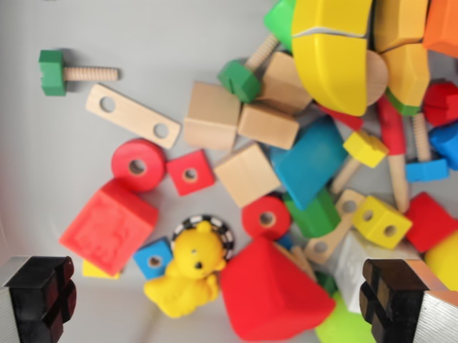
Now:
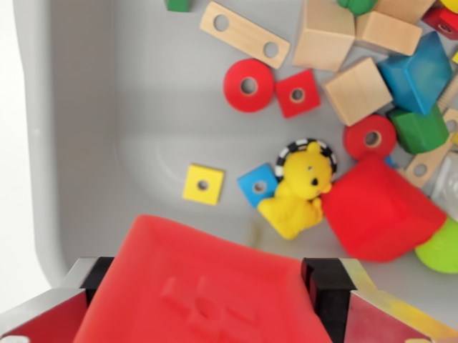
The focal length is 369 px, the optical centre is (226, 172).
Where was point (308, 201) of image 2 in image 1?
[198, 281]
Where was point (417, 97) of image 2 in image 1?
[292, 193]
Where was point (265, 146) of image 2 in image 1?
[162, 220]
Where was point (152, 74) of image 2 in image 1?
[40, 151]
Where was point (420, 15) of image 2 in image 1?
[306, 103]
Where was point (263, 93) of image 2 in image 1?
[154, 173]
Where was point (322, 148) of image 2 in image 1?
[216, 227]
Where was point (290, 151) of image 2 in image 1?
[184, 228]
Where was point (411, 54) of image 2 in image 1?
[288, 148]
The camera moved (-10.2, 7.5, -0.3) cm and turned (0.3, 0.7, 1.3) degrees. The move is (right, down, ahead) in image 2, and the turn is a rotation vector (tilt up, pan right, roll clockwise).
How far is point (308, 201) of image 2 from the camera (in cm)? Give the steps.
In image 1: (198, 281)
Lens distortion: small
Without the rotation = (198, 281) rotated by (-0.3, -0.7, -1.3) degrees = (196, 284)
Disparity in x = 196 − 308 = -112 px
Pixels from centre = 196 − 226 = -30 px
Depth = (focal length × move right − pixels from centre × move ahead) / disparity = (369 × (-10.2) − (-30) × (-0.3)) / (-112) = (-3763.8 − 9) / (-112) = -3772.8 / (-112) = 33.7 cm
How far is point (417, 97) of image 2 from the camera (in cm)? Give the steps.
In image 1: (292, 193)
Lens distortion: small
Without the rotation = (292, 193) rotated by (-0.3, -0.7, -1.3) degrees = (288, 193)
Disparity in x = 288 − 417 = -129 px
Pixels from centre = 288 − 226 = 62 px
Depth = (focal length × move right − pixels from centre × move ahead) / disparity = (369 × (-10.2) − 62 × (-0.3)) / (-129) = (-3763.8 − (-18.6)) / (-129) = -3745.2 / (-129) = 29.0 cm
